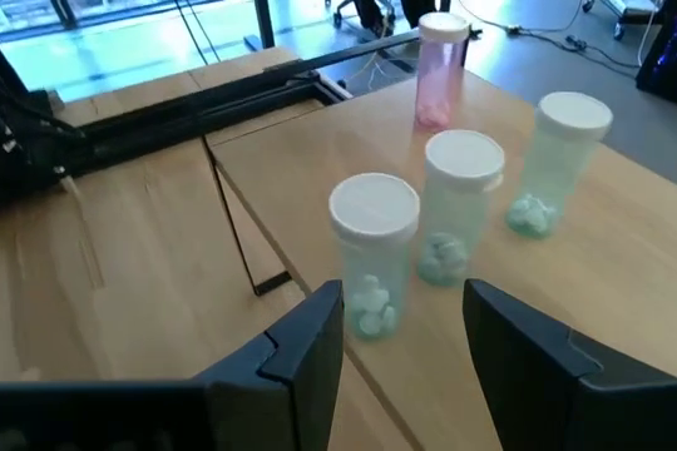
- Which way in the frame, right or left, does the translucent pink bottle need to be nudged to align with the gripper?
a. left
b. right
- a.
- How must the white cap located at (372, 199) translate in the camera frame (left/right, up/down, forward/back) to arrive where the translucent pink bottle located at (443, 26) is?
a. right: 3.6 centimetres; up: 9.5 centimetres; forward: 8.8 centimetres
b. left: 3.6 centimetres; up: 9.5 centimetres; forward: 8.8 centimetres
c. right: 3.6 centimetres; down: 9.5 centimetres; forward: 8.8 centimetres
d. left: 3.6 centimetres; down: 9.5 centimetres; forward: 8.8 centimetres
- a.
